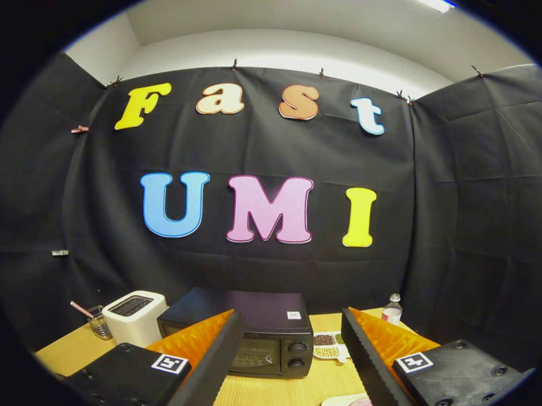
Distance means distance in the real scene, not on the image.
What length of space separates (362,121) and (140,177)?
45.93 inches

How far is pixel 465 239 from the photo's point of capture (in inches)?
26.78

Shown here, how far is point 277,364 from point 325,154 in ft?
3.120

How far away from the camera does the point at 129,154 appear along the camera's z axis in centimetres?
87.6

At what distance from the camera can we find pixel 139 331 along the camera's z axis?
1.153ft

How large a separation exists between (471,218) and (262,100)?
47.26 inches

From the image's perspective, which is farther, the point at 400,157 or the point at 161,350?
the point at 400,157

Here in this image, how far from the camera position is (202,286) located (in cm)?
83.0

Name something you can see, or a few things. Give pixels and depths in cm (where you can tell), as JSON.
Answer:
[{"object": "snack tray", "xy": [328, 347], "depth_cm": 46.0}, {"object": "white toaster", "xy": [134, 315], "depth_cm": 37.1}, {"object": "toaster oven", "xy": [259, 337], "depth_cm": 32.8}, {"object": "water bottle", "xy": [392, 309]}]

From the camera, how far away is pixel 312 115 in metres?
1.002

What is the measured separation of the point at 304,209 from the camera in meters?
0.923

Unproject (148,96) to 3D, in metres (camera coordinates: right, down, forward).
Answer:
(-0.722, -0.728, 0.948)

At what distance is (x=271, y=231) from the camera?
2.937ft

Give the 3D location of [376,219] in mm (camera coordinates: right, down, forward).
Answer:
(513, 82, 960)

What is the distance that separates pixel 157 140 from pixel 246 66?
0.714m

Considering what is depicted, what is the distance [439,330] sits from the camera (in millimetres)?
649

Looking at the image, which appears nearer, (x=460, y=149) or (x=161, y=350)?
(x=161, y=350)
